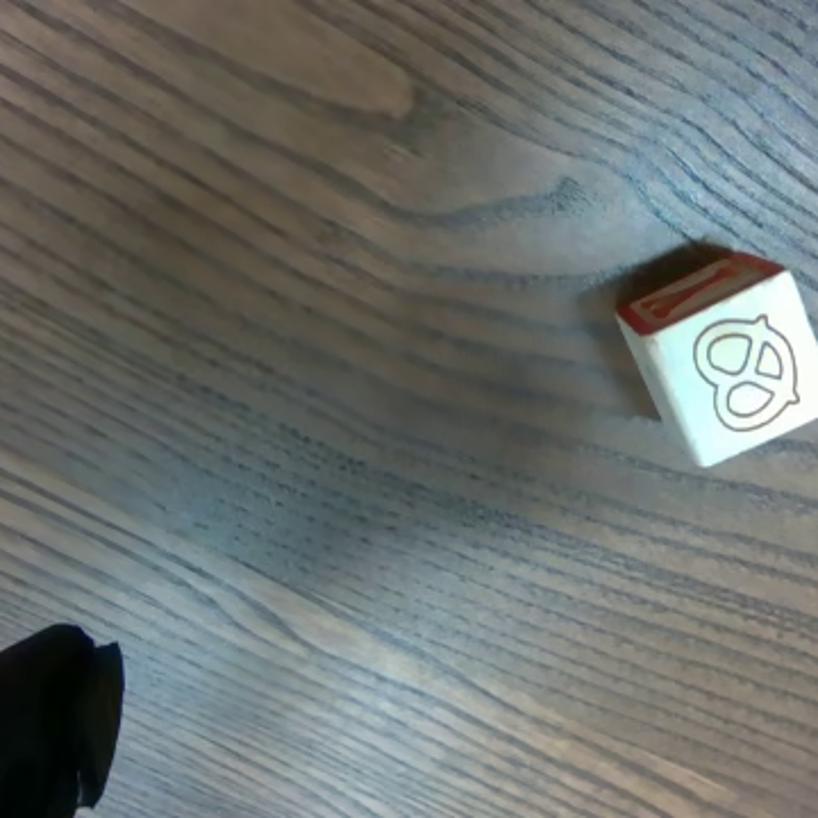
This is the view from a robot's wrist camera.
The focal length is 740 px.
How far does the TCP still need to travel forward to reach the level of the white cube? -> 0.060 metres
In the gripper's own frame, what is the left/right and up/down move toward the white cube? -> 0.050 metres right; 0.024 metres up
